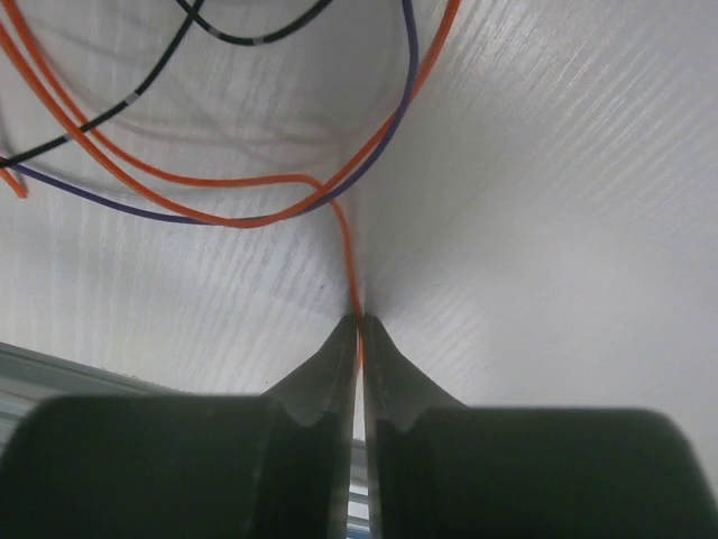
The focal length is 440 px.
The distance from the camera to the point at (366, 249) is 0.142 metres.
From the look of it, the point at (169, 219) is 0.129 metres from the camera.
From where the picture was taken, the point at (512, 171) is about 0.126 metres away.
